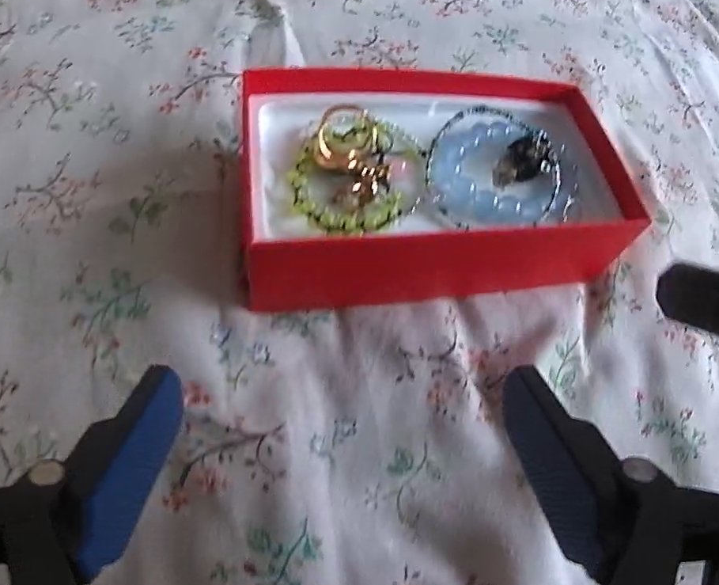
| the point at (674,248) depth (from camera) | 25.4 cm |
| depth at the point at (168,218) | 21.4 cm |
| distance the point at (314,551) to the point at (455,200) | 15.5 cm |
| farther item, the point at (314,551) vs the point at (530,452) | the point at (314,551) |
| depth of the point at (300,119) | 21.0 cm |
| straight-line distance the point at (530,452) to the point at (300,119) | 17.2 cm |
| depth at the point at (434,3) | 32.1 cm |
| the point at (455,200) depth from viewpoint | 20.6 cm |
